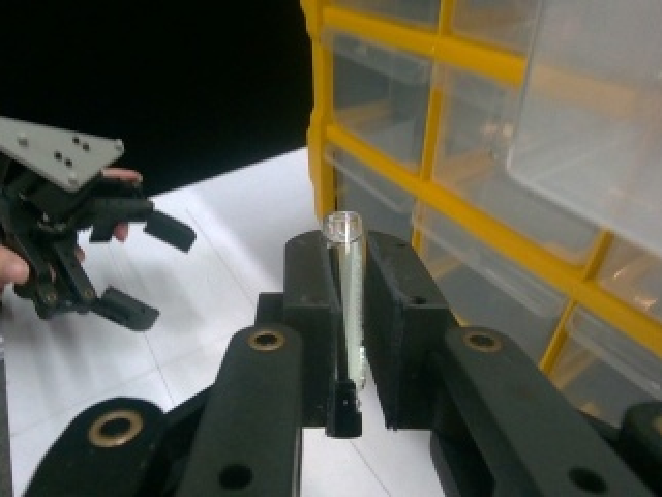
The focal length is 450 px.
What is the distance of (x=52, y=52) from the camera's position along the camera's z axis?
0.899 metres

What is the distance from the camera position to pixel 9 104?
90.5 cm

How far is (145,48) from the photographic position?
3.255 feet

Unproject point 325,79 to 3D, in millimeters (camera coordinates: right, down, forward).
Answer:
(-5, -137, 365)

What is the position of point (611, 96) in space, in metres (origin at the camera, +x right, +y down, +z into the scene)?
(0.065, -0.035, 0.108)

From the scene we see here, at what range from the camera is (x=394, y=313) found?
0.078m

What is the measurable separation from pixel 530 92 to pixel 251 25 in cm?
112.6

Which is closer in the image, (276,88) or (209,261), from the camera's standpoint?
(209,261)

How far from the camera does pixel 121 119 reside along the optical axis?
1.045 metres

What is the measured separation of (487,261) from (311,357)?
0.764 feet

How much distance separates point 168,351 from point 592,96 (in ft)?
1.091

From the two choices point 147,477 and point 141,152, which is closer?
point 147,477

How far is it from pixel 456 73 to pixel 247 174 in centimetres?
34.8

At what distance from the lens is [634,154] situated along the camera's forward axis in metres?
0.109

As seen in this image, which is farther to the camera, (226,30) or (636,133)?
(226,30)

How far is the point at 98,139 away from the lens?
29.0 centimetres

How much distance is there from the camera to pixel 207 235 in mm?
468

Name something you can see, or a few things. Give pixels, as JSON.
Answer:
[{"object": "small clear tube", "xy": [344, 301]}]
